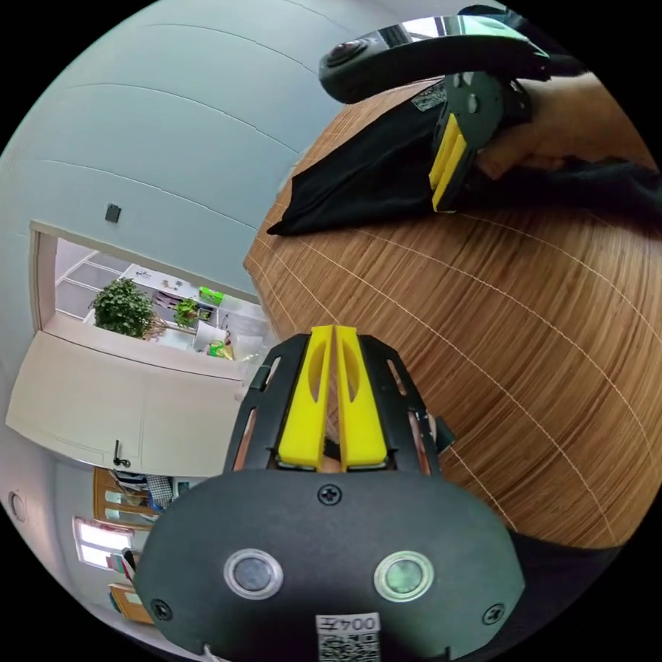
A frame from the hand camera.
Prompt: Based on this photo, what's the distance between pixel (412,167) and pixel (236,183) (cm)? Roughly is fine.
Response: About 174 centimeters, straight-line.

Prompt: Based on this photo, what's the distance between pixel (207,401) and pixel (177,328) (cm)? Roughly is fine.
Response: About 204 centimeters, straight-line.

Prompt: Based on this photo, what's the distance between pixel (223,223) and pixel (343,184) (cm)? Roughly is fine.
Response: About 158 centimeters, straight-line.

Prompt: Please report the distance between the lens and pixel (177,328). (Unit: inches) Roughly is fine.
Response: Close to 137 inches.

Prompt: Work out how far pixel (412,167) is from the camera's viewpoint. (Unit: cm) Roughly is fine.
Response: Somewhere near 40 centimeters.

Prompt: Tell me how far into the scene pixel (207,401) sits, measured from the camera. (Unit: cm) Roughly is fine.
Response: It's roughly 236 centimeters from the lens.

